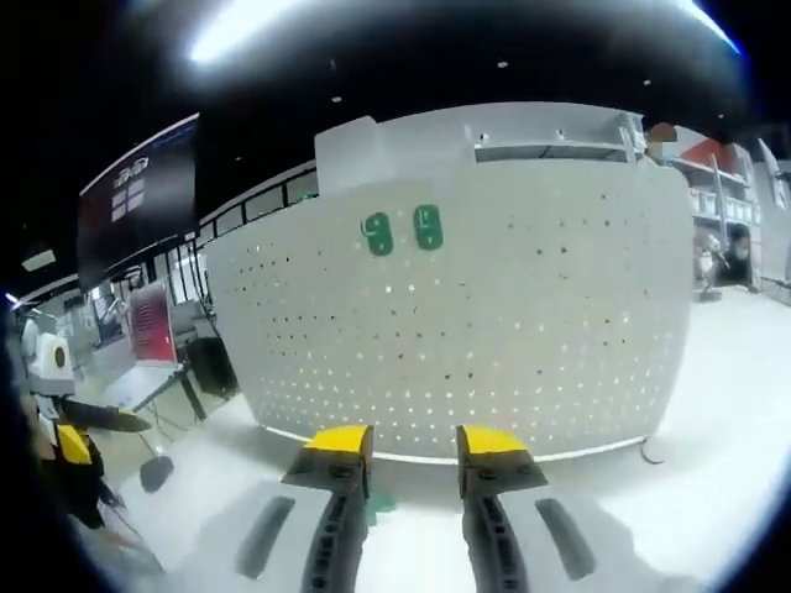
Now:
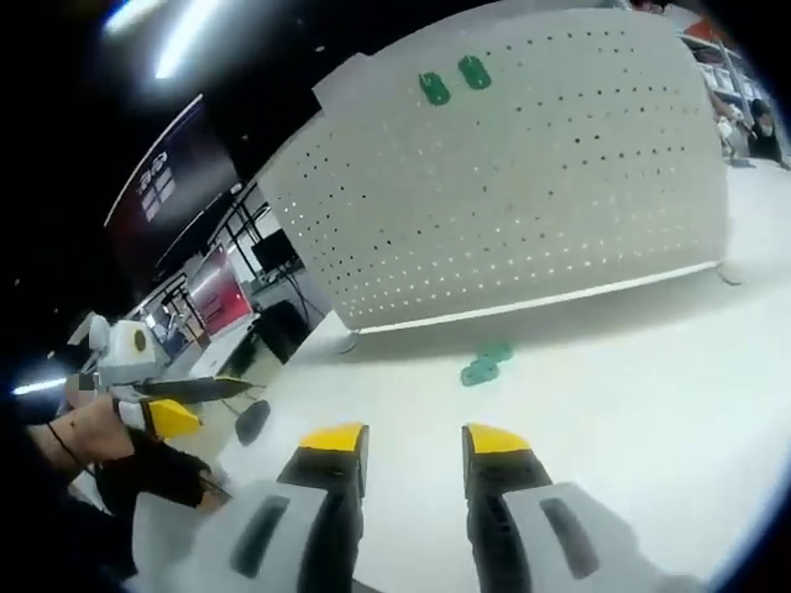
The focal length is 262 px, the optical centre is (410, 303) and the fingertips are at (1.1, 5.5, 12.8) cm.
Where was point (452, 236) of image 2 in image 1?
[375, 373]
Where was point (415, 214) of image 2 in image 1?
[340, 344]
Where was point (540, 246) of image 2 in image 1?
[466, 403]
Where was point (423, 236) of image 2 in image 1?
[344, 363]
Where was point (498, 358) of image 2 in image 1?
[379, 509]
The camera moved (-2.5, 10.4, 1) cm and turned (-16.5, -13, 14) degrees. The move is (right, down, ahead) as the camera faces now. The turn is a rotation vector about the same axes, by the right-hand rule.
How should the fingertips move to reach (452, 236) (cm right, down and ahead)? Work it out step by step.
Same point in image 1: (375, 373)
Lens distortion: too large to triangulate
Depth ≈ 33.3 cm
Right of the camera ≈ 5.5 cm
Down from the camera ≈ -8.8 cm
From the fingertips = (right, down, depth) - fingertips = (5.5, -8.8, 33.3) - (1.1, 5.5, 12.8) = (4.4, -14.3, 20.5) cm
If I closed now, would that point be between the fingertips? no
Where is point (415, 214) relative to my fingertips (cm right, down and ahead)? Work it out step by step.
Same point in image 1: (340, 344)
Lens distortion: too large to triangulate
Depth ≈ 33.2 cm
Right of the camera ≈ 0.7 cm
Down from the camera ≈ -11.8 cm
From the fingertips = (right, down, depth) - fingertips = (0.7, -11.8, 33.2) - (1.1, 5.5, 12.8) = (-0.4, -17.3, 20.4) cm
If I closed now, would that point be between the fingertips? no
